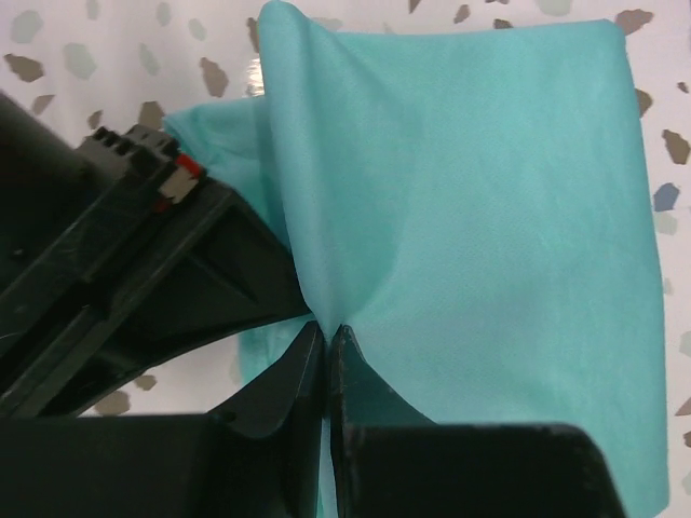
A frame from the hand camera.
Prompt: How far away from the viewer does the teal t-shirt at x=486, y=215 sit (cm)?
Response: 21.1

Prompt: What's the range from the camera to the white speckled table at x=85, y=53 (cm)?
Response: 21.0

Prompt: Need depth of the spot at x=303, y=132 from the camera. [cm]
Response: 18.6

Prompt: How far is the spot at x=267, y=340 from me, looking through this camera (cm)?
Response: 21.0

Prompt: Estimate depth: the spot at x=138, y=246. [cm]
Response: 12.5

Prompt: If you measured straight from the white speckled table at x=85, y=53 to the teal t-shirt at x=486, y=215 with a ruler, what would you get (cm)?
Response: 21.8

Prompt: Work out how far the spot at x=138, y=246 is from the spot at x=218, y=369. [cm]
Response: 11.0

